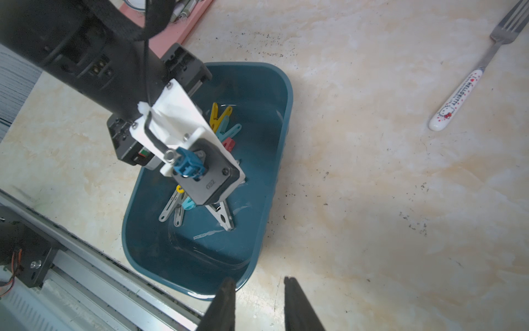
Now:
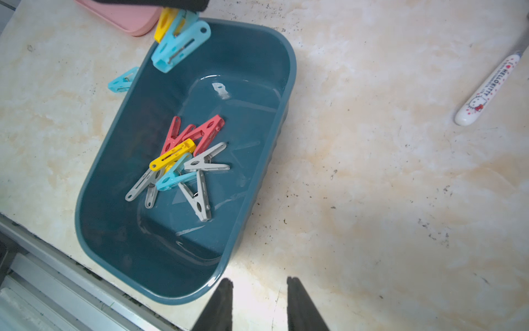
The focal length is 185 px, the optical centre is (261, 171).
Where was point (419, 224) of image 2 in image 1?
[400, 216]
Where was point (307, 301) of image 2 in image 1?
on the gripper
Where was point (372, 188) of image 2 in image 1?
[359, 186]
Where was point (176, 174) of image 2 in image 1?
hidden
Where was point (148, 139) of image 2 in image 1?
hidden
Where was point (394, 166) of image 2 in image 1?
[378, 167]
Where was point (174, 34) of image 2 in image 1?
moved
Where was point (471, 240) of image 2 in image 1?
[446, 229]
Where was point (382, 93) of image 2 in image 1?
[366, 105]
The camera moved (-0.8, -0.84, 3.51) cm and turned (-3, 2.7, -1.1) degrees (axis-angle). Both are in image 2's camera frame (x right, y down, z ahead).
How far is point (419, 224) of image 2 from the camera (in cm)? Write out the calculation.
In image 1: (400, 216)
Lens distortion: small
Without the rotation = (400, 216) rotated by (3, -2.7, 1.1) degrees = (385, 207)
Parallax in x = 385 − 419 = -34 px
Pixels from centre = 385 − 261 = 124 px
Depth = (focal length × move right − pixels from centre × move ahead) / parallax = (185 × (-0.8) − 124 × 3.51) / (-34) = (-148 − 435.24) / (-34) = -583.24 / (-34) = 17.2 cm
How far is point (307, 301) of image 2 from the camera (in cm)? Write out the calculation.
In image 1: it moves with the camera, so can't triangulate
Depth by eye ≈ 7.4 cm
